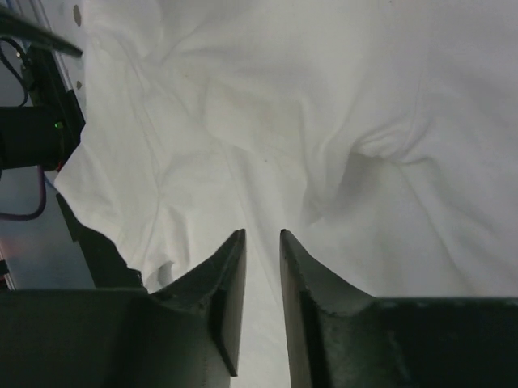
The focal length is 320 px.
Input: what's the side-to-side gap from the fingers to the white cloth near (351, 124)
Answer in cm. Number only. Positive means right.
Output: +4.6
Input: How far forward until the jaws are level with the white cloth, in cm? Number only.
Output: 5.3
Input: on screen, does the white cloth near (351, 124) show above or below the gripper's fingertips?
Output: above
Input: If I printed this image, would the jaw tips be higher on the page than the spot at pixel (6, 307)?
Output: yes
